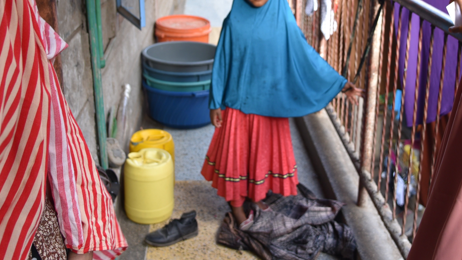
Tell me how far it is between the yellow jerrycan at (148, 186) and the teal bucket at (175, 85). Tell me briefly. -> Approximately 1.02 m.
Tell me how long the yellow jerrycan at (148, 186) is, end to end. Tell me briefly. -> Roughly 0.37 m.
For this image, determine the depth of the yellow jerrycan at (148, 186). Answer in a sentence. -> It's about 3.05 m away.
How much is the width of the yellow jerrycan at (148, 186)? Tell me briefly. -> 0.24 m, roughly.
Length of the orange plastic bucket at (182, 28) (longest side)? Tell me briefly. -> Maybe 0.40 m.
